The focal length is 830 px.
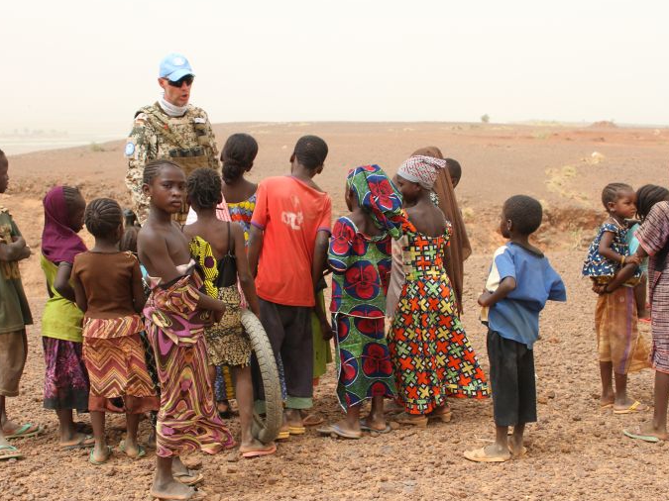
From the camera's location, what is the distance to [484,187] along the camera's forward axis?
18.0m

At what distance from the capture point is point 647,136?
32.8 metres

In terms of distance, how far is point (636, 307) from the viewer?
19.7ft

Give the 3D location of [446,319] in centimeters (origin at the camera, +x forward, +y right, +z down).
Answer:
(580, 79, 48)

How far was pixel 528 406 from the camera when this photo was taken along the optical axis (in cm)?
502

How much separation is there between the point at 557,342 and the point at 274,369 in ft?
12.7

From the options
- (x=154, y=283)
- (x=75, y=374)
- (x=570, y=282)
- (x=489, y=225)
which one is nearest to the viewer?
(x=154, y=283)

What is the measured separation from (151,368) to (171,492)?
1.11 meters

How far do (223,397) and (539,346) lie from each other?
336 centimetres

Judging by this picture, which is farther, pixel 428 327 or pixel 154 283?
pixel 428 327

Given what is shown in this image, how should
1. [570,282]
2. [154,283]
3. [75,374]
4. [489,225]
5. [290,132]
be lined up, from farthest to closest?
[290,132] → [489,225] → [570,282] → [75,374] → [154,283]

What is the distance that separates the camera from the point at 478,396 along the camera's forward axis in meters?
5.92

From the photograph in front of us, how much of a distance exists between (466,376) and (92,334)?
261 centimetres

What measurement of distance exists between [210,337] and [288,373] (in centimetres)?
72

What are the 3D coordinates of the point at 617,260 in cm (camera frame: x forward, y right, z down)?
(566, 195, 7)

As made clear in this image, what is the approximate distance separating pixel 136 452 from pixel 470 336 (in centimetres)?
399

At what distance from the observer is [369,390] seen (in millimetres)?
5614

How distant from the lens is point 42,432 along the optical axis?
575 centimetres

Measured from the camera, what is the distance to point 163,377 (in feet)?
14.8

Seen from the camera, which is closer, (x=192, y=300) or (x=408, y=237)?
(x=192, y=300)

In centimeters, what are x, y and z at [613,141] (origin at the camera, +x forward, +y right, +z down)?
(2968, 1005, -395)

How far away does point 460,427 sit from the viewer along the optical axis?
226 inches

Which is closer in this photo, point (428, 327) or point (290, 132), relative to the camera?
point (428, 327)
